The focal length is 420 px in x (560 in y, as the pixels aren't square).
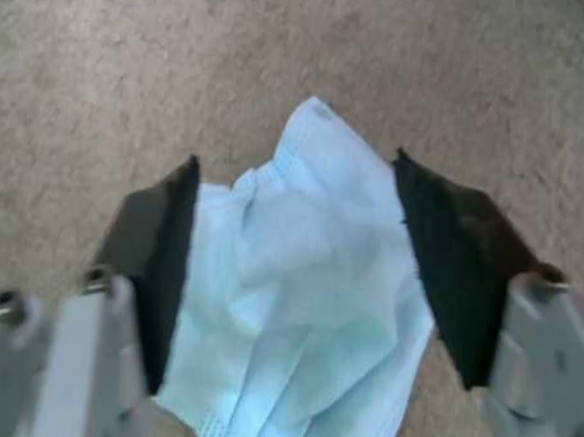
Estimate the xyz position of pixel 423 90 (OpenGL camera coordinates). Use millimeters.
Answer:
(58, 43, -188)

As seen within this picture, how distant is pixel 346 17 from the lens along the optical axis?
0.667 ft

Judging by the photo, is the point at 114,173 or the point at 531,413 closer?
the point at 531,413

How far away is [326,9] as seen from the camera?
0.206m

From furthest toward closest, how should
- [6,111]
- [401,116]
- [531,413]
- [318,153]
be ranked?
[6,111] > [401,116] > [318,153] > [531,413]

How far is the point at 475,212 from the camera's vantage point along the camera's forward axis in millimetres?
96

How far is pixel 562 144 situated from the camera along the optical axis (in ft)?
0.577

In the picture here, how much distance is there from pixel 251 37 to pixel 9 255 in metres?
0.137

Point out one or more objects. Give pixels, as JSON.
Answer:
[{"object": "light-blue cloth", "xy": [301, 285]}]

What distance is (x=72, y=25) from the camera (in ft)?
0.721

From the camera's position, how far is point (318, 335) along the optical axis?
140 mm

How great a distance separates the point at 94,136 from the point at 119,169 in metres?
0.021

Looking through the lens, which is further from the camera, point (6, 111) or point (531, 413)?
point (6, 111)

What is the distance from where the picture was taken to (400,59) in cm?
19.4

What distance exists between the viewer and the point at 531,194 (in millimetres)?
171

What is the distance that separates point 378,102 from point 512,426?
4.85 inches

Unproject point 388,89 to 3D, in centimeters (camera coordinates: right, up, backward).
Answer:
(4.3, 4.4, -19.0)

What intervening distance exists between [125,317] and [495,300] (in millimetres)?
70
